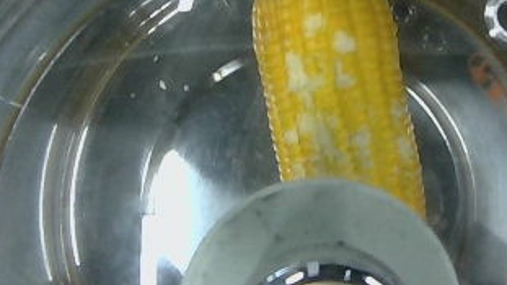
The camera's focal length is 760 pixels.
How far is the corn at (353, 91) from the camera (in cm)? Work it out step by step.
Real size ≈ 4.8 cm
Endpoints: (268, 106), (403, 83)
Size in the image = sqrt((403 - 268)^2 + (106 - 83)^2) = 137 px
Distance from the camera = focal length * real size / size in the image = 760 * 4.8 / 137 = 26.6 cm
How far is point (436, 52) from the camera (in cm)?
29.0
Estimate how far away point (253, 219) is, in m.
0.190
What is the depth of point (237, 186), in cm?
31.8
